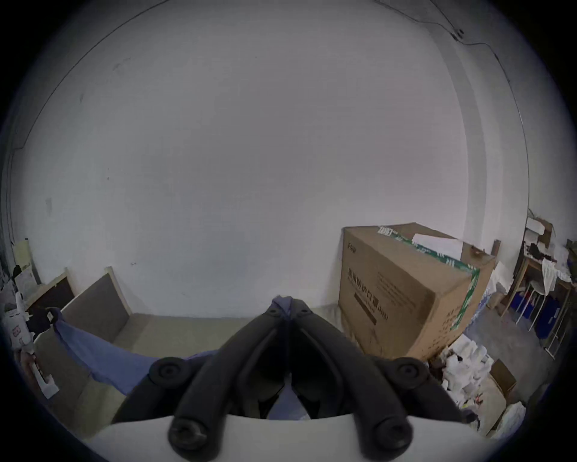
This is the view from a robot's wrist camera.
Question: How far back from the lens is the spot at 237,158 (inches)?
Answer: 27.7

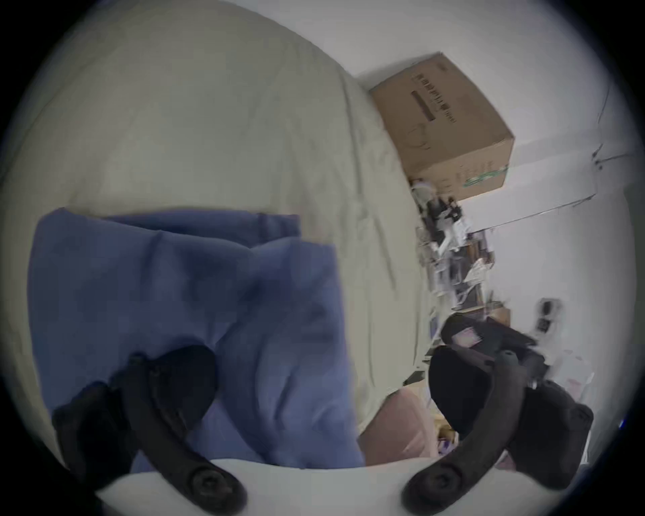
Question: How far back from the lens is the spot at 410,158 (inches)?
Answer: 25.2

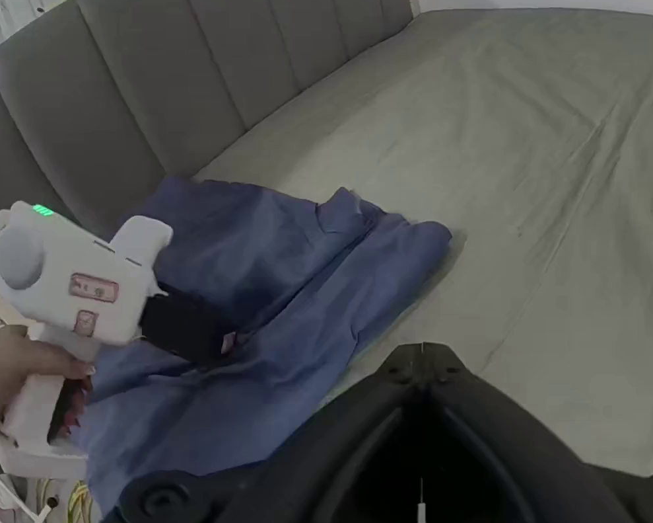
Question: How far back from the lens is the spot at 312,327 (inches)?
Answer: 12.4

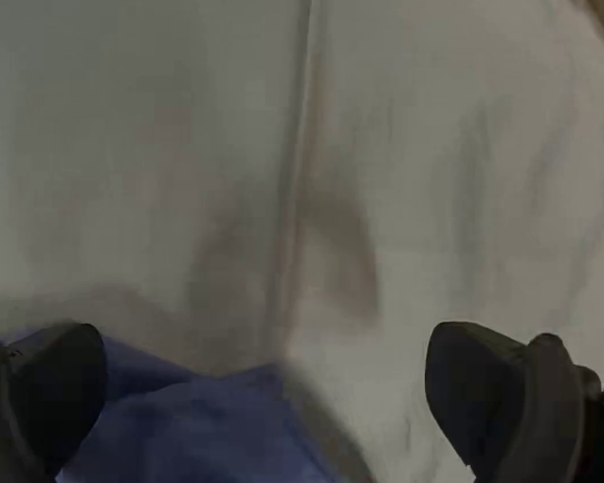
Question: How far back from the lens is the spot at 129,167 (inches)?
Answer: 4.9

